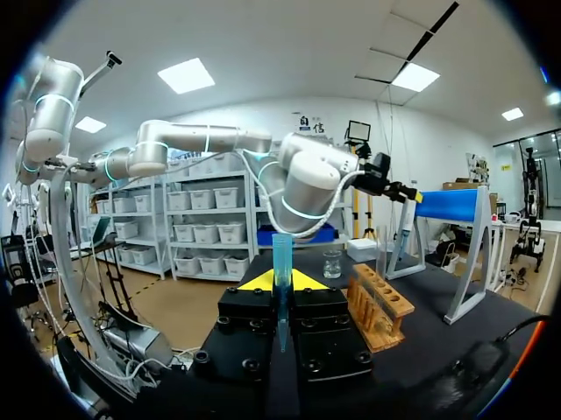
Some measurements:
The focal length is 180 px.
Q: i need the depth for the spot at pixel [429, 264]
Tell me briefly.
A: Roughly 0.49 m.
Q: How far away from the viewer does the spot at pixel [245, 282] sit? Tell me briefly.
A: The depth is 0.57 m.
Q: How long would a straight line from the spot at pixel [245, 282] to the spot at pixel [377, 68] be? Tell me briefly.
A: About 2.61 m apart.
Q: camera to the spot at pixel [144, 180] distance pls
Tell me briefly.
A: Somewhere near 2.11 m.
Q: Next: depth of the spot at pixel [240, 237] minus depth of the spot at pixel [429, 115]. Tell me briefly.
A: Something like -0.39 m.
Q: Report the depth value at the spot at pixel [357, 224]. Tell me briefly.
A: It's 1.91 m away.
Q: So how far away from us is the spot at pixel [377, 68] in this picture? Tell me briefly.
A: Close to 1.65 m.
